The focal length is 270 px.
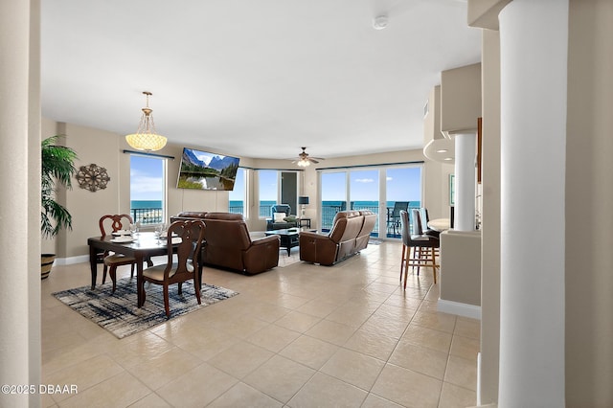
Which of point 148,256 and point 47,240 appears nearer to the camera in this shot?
point 148,256

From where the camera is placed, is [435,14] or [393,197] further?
[393,197]

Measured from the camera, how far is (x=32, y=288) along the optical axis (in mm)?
970

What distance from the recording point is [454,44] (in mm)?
2389

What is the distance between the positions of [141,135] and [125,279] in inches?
82.7

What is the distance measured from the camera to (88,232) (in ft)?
16.9

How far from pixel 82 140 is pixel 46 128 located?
1.69 feet

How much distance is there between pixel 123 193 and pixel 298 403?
19.4 ft

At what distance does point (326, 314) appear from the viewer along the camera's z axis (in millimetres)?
2748

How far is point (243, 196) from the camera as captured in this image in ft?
29.2

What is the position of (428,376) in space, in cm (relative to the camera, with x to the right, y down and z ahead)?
(82, 116, 178)

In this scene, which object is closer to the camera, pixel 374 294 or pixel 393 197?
pixel 374 294

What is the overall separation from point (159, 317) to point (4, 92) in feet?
7.85

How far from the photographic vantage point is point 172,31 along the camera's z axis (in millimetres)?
2164

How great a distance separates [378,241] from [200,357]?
21.1ft

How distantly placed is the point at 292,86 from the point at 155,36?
1526 millimetres

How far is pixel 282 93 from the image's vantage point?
11.5 feet

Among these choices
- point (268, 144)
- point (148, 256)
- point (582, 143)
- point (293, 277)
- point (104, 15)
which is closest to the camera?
point (582, 143)

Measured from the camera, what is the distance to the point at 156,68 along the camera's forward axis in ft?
9.21

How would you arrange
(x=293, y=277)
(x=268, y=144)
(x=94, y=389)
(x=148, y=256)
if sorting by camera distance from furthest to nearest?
(x=268, y=144)
(x=293, y=277)
(x=148, y=256)
(x=94, y=389)

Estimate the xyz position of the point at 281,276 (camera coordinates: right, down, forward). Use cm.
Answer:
(-39, 112, 412)

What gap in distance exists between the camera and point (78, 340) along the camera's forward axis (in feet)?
7.25

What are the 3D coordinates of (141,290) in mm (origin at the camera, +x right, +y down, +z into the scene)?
(-1742, 914, 2799)
